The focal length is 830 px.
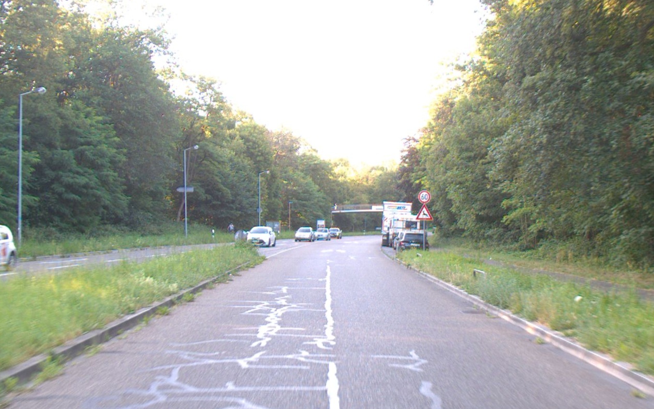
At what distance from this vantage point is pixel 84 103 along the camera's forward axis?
216ft

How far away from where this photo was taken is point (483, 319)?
46.9ft

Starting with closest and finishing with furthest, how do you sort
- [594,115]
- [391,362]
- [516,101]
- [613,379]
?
1. [613,379]
2. [391,362]
3. [594,115]
4. [516,101]

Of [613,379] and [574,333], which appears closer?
[613,379]

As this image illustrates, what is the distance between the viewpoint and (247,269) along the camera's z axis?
28793 millimetres

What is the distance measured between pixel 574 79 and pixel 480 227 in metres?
36.9

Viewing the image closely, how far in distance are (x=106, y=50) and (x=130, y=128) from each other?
242 inches

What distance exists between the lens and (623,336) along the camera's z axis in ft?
31.4

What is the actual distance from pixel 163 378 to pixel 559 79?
1150 centimetres

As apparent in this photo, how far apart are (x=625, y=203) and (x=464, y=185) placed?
25508 mm

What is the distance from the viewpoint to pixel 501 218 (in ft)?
169

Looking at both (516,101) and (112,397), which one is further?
(516,101)

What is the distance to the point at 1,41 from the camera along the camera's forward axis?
163 feet

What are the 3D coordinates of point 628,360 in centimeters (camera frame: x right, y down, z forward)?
(331, 163, 903)

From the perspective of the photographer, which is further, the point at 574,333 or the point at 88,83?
the point at 88,83

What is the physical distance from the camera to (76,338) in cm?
1046

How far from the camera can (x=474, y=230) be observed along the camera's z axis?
5710cm

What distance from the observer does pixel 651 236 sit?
980 inches

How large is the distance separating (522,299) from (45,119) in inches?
1695

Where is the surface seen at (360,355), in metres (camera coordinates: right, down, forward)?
(0.41, 1.78, 10.35)

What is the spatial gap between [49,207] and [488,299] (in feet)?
143

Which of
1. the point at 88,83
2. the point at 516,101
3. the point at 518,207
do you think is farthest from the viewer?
the point at 88,83

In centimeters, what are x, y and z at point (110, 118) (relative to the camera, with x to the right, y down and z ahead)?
(-1698, -644, 6621)
